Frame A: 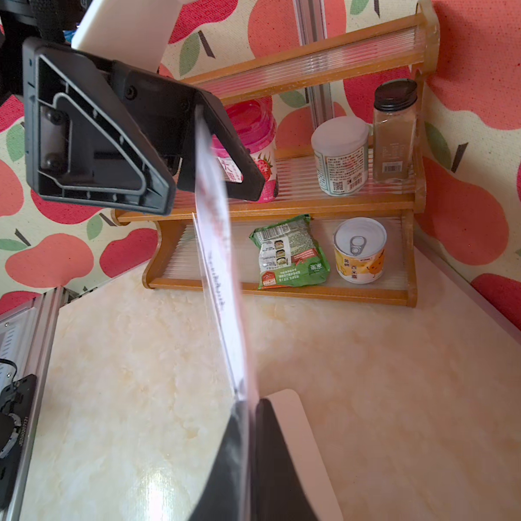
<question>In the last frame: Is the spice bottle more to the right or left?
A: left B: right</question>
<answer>B</answer>
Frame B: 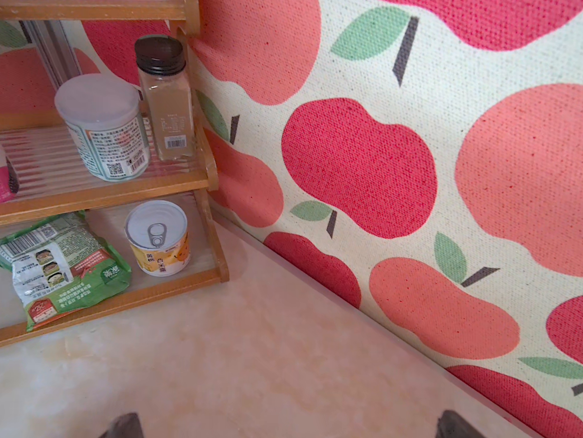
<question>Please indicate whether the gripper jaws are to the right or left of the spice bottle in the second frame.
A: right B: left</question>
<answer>A</answer>
